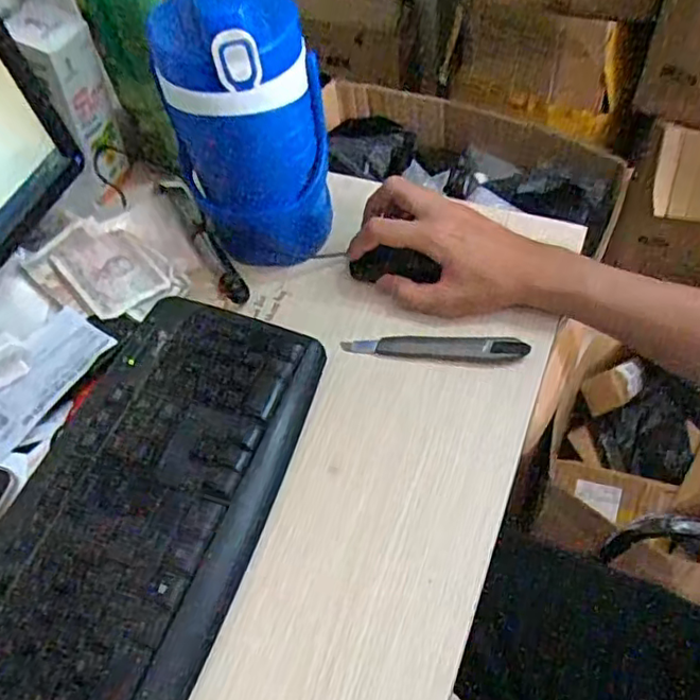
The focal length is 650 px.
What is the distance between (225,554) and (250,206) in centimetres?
30.8

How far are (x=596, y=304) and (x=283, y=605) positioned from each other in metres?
0.341

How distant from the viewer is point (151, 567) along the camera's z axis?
0.429 meters

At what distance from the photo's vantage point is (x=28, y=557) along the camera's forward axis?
0.434 metres

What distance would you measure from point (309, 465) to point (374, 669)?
15.9 cm

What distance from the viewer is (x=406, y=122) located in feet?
3.485

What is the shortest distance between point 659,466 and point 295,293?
30.11 inches

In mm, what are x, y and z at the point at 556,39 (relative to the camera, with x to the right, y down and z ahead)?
(371, -542, 1166)

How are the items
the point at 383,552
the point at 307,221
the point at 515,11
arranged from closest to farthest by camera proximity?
1. the point at 383,552
2. the point at 307,221
3. the point at 515,11

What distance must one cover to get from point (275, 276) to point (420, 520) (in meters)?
0.264

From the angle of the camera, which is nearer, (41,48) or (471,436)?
(471,436)

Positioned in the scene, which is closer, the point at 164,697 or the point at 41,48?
the point at 164,697

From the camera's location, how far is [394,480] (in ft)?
1.581

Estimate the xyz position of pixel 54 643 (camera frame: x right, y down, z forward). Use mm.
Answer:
(-176, 179, 402)

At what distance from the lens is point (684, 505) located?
38.09 inches

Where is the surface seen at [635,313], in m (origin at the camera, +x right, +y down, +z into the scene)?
(0.241, -0.030, 0.524)

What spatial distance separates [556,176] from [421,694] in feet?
2.400

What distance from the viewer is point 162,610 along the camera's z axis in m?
0.417

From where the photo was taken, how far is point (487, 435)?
0.491 meters

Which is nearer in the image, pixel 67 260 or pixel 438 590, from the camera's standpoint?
pixel 438 590

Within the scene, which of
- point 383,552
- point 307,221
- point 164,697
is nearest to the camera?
point 164,697

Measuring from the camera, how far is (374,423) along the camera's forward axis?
510 millimetres

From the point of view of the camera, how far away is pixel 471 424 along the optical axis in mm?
496
